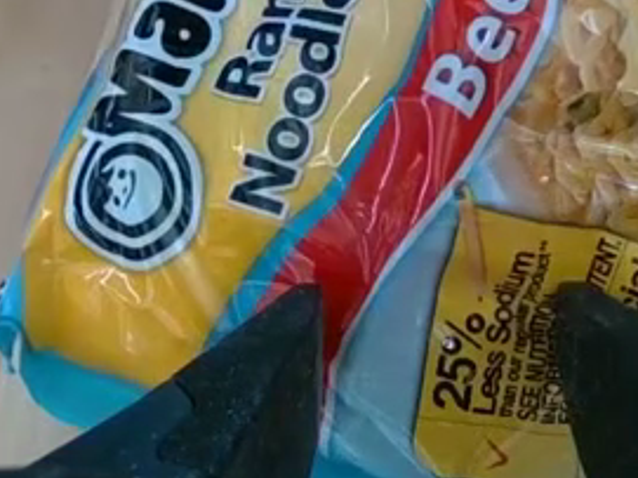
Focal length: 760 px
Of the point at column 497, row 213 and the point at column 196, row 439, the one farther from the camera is the point at column 497, row 213.
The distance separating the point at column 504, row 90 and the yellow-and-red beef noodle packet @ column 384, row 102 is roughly 1.7 cm.
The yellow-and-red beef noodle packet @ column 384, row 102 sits 10.8 cm from the camera.
